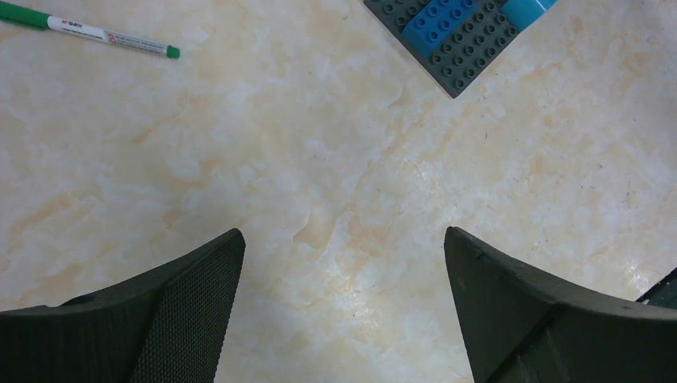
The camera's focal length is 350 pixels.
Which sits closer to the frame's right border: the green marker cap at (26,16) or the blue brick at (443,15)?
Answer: The blue brick.
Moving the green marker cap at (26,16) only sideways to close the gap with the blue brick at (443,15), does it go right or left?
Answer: Right.
